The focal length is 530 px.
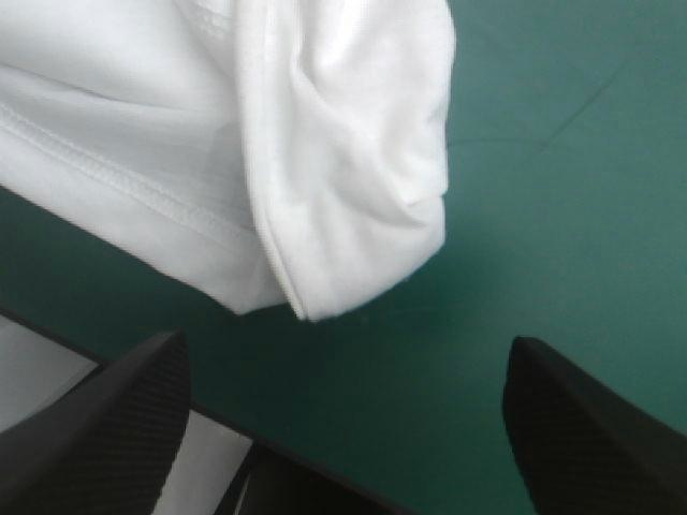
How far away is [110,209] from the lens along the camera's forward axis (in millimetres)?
150

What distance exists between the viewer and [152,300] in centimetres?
15.5

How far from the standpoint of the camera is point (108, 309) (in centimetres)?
15.5

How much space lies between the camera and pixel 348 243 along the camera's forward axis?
131 millimetres

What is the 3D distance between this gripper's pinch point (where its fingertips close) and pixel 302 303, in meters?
0.02

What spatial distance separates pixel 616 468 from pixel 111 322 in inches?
5.24

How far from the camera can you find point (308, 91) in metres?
0.12

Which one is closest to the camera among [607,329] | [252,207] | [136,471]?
[136,471]

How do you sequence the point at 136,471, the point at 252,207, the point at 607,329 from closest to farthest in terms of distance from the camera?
the point at 136,471 < the point at 252,207 < the point at 607,329

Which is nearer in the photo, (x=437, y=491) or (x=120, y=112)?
(x=120, y=112)

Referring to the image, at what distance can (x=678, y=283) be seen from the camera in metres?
0.15

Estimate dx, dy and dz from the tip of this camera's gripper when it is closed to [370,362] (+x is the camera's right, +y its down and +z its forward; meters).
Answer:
(0.007, 0.007, 0.036)

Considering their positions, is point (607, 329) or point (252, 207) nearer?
point (252, 207)

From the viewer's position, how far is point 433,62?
0.13 meters

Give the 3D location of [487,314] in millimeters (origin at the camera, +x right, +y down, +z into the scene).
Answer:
(43, 24, 156)

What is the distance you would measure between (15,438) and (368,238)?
0.265ft

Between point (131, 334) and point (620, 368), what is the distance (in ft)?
0.48

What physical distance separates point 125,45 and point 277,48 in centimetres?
4.1

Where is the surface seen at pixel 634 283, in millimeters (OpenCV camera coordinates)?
(85, 15, 155)

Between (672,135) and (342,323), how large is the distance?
10.6 cm

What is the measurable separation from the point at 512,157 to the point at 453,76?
0.091ft

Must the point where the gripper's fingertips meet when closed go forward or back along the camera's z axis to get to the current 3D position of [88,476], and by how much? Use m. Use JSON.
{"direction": "back", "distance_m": 0.044}

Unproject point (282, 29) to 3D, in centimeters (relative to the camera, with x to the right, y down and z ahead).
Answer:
(-1.4, -4.8, 12.5)

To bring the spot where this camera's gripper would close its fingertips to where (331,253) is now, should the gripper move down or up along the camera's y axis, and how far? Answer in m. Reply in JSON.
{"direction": "up", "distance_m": 0.027}

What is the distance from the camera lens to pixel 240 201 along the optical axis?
149mm

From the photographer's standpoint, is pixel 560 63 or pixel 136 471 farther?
pixel 560 63

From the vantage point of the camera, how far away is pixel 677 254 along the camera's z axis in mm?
153
